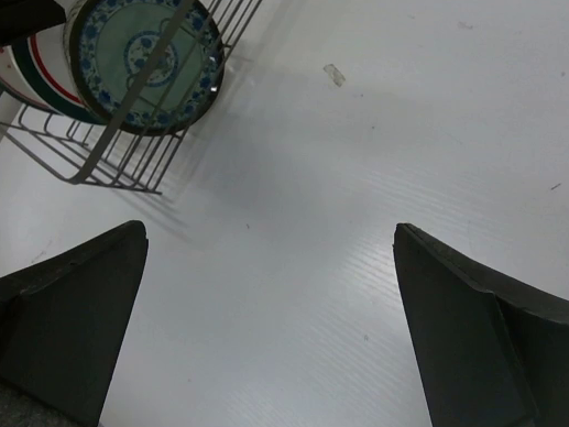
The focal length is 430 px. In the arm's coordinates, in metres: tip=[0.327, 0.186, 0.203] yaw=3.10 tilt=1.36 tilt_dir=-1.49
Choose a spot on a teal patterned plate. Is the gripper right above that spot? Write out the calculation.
Teal patterned plate: pixel (119, 24)
Going straight down, the gripper lands at: (414, 308)
Offset right in the picture ≈ -0.210 m
Offset up in the picture ≈ 0.255 m
Picture right, in the arm's axes = (cos(yaw), sin(yaw)) = (cos(3.10), sin(3.10)) = (-0.999, 0.042)
Picture up, in the arm's axes = (-sin(yaw), cos(yaw)) = (-0.042, -0.999)
Move = offset right × picture right + offset up × picture up = -0.210 × (-0.999, 0.042) + 0.255 × (-0.042, -0.999) = (0.199, -0.264) m
Goal = tip + move = (0.327, 0.186) + (0.199, -0.264) = (0.526, -0.078) m
Length of the move = √(0.199² + (-0.264)²) = 0.331 m
Lined up (within 0.02 m)? 0.331 ≥ 0.02, so no
